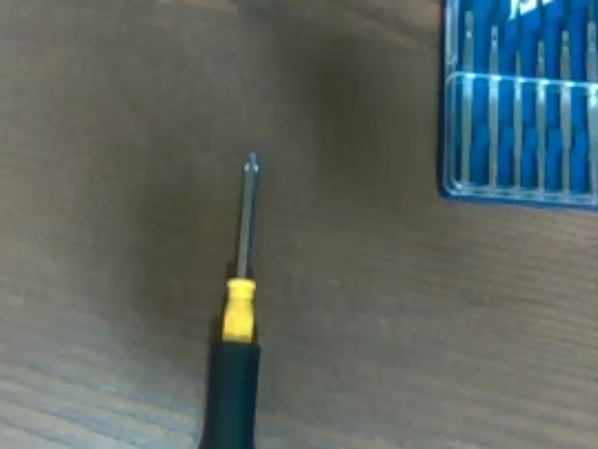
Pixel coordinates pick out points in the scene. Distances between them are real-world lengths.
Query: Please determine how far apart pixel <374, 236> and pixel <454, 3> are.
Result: They're about 4.0 inches apart.
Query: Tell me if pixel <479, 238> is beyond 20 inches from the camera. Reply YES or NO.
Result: NO
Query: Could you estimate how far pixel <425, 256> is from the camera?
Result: The depth is 11.2 inches.
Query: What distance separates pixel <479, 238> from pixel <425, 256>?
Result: Roughly 0.9 inches in a straight line.
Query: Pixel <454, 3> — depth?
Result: It's roughly 12.0 inches from the lens.
